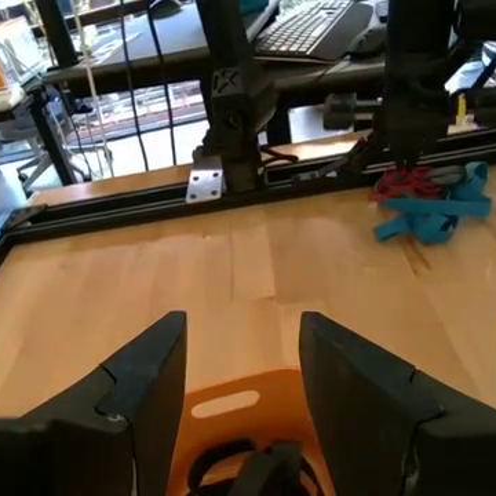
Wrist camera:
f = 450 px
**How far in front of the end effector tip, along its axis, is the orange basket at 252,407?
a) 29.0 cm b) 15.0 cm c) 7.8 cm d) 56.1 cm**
b

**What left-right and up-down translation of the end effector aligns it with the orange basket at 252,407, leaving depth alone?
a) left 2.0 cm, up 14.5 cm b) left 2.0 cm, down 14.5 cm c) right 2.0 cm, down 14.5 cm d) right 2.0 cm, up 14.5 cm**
c

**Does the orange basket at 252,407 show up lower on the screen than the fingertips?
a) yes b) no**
a

